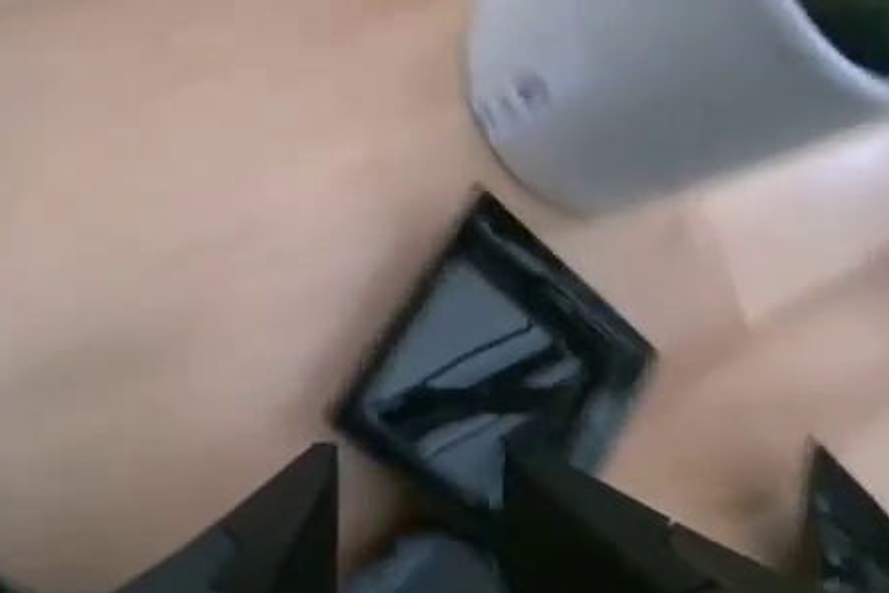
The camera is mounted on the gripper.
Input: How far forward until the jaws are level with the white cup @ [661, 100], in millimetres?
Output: 31 millimeters.
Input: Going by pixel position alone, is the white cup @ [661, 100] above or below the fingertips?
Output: Above.
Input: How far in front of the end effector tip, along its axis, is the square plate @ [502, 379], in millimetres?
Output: 41 millimeters.
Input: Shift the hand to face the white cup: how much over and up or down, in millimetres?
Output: 44 millimeters right and 61 millimeters up.
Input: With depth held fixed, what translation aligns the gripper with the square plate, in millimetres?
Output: 21 millimeters right and 2 millimeters up.
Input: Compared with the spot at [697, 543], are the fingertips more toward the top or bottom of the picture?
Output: Top.
